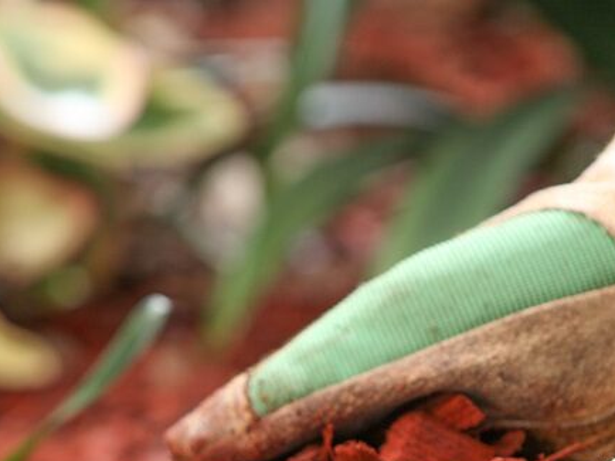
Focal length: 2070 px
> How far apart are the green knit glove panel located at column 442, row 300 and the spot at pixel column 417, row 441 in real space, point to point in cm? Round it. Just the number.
4
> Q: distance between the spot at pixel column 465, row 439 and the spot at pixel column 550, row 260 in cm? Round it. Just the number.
5
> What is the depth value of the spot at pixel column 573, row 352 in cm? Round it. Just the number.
57
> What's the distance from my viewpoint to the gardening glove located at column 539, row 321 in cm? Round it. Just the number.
57
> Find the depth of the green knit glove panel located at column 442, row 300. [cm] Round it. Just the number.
57
